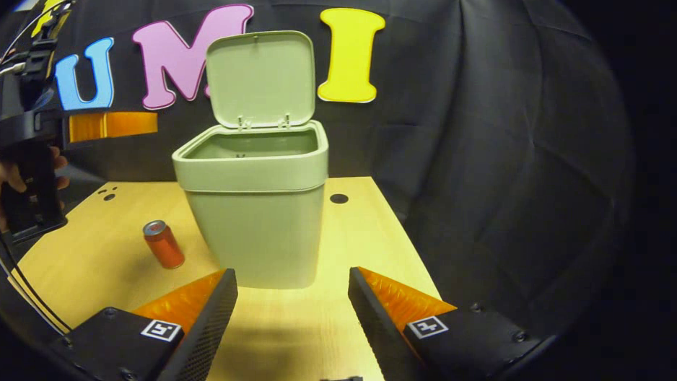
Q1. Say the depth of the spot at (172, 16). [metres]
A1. 0.305 m.

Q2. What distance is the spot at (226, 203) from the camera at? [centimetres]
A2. 27.0 cm.

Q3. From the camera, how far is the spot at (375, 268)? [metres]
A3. 0.458 m.

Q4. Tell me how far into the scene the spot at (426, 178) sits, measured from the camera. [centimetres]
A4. 81.2 cm.

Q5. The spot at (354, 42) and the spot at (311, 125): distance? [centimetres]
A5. 31.6 cm.

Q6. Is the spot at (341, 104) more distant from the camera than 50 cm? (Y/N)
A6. Y.

